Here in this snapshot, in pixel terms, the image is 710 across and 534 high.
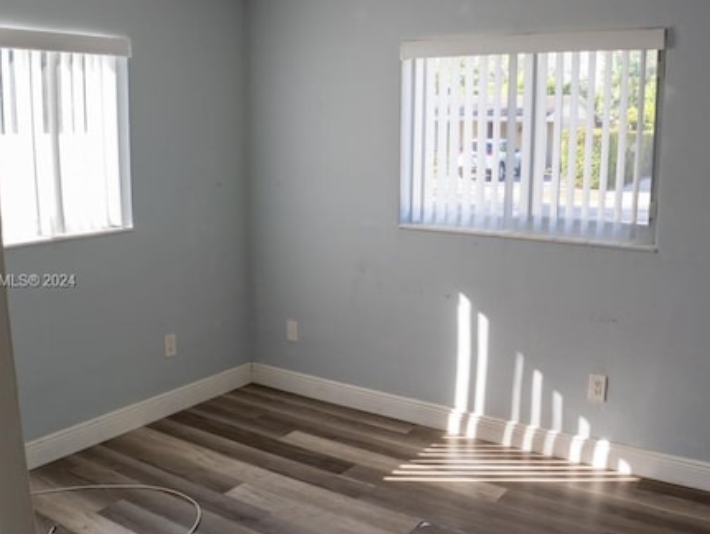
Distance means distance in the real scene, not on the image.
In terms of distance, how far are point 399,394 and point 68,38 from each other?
2.32 m

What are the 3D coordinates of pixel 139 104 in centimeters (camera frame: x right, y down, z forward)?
(-104, -79, 389)

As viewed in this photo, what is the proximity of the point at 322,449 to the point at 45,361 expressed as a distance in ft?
4.35

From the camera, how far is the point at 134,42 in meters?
3.84

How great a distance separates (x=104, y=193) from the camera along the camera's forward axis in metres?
3.85

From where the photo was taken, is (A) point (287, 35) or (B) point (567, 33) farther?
(A) point (287, 35)

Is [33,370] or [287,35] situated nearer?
[33,370]

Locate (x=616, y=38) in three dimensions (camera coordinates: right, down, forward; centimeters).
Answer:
(109, -95, 326)

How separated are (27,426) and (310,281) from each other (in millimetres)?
1603

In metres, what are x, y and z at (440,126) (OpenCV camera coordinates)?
(0.42, -0.68, 3.82)

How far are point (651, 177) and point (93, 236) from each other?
253 centimetres

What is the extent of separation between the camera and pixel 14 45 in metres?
3.30

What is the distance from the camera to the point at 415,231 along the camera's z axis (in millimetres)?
3970

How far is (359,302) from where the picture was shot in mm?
4234

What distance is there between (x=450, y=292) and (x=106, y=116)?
1.85m

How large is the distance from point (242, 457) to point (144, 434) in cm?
60

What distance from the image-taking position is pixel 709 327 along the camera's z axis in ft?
10.6

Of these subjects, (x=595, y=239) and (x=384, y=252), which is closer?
(x=595, y=239)

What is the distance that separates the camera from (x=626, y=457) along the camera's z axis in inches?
137

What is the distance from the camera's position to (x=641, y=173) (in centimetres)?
330

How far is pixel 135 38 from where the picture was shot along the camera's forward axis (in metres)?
3.85
